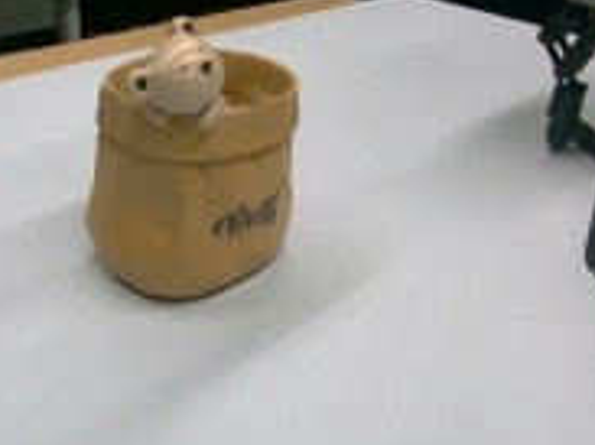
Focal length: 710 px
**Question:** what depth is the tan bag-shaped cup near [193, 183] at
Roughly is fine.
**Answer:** Around 25 centimeters

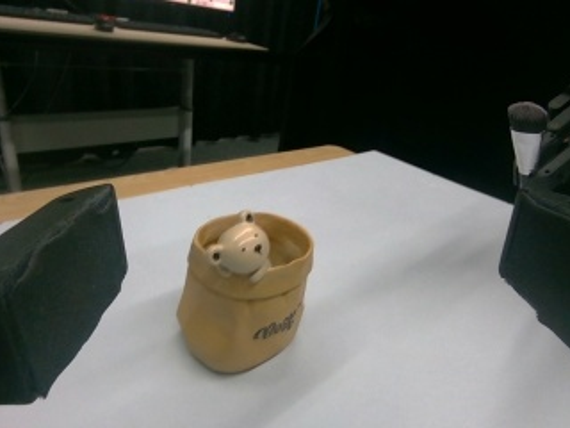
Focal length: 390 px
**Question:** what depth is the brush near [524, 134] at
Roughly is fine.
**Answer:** Around 24 centimeters

